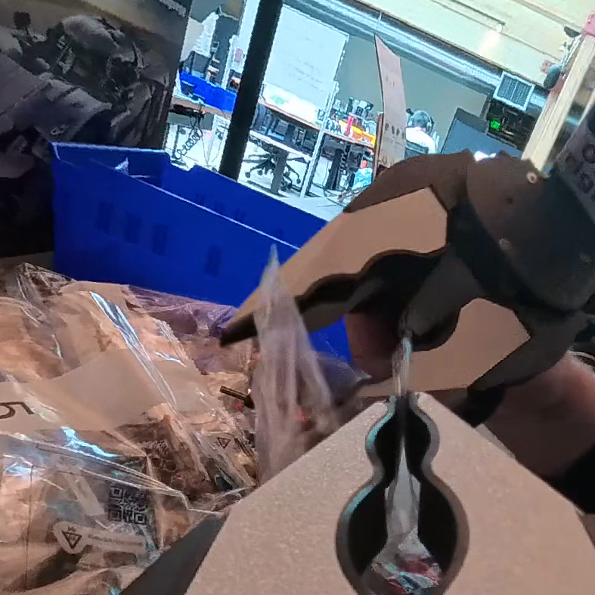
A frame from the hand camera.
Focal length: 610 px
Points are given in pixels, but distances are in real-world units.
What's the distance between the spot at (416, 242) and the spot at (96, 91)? About 48 centimetres apart.
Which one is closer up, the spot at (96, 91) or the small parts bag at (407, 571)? Going with the small parts bag at (407, 571).
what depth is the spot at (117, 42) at I'd estimate 65 centimetres.
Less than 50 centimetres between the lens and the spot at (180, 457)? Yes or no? Yes.
